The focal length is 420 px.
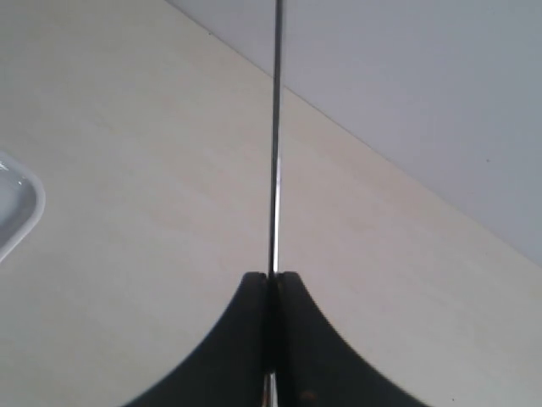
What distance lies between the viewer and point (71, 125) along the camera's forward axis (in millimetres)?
354

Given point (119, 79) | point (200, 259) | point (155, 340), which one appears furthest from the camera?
point (119, 79)

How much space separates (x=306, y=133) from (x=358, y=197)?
0.087m

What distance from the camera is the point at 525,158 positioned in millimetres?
384

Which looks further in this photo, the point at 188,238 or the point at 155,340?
the point at 188,238

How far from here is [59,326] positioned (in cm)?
29.7

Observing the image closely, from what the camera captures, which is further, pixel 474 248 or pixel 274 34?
pixel 474 248

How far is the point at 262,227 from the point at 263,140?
0.306 ft

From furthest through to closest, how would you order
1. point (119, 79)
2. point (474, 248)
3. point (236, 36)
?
point (474, 248) > point (236, 36) > point (119, 79)

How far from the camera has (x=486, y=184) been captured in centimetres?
43.2

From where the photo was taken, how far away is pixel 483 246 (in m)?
0.480

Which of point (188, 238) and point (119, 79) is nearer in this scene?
point (188, 238)

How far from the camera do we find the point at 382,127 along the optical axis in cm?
43.9

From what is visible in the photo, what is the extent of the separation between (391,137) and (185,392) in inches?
16.39

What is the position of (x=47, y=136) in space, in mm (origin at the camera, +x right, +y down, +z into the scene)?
(-181, -41, 343)

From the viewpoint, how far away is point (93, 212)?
0.335 metres

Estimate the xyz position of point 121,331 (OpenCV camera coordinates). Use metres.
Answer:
(-0.109, 0.107, 0.311)

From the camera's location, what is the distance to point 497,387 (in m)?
0.414

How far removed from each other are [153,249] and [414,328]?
25.7 cm

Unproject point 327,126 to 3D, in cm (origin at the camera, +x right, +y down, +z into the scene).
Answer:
(6.4, -6.6, 46.3)

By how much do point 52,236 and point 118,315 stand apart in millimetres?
77

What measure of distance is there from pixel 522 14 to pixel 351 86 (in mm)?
156

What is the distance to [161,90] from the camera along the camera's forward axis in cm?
40.0
